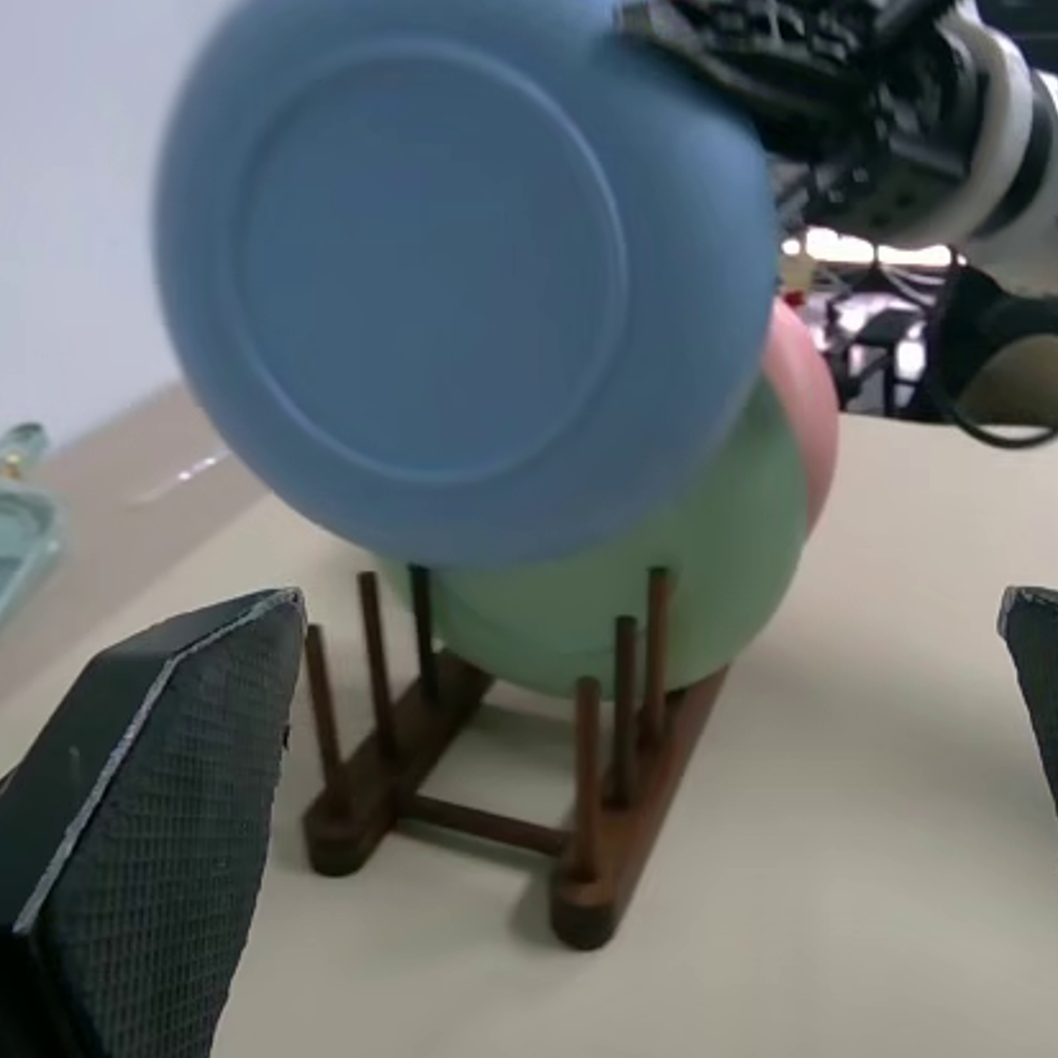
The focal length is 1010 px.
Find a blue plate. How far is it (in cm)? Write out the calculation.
Pixel: (587, 224)
Endpoints: (215, 420), (685, 82)
Apparent size = √((685 - 215)² + (420 - 82)²) = 579 px
Real size ≈ 12.8 cm
Depth = focal length × real size / apparent size = 1010 × 12.8 / 579 = 22.3 cm
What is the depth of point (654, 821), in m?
0.355
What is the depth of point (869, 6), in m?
0.251
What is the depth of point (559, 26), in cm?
19.7
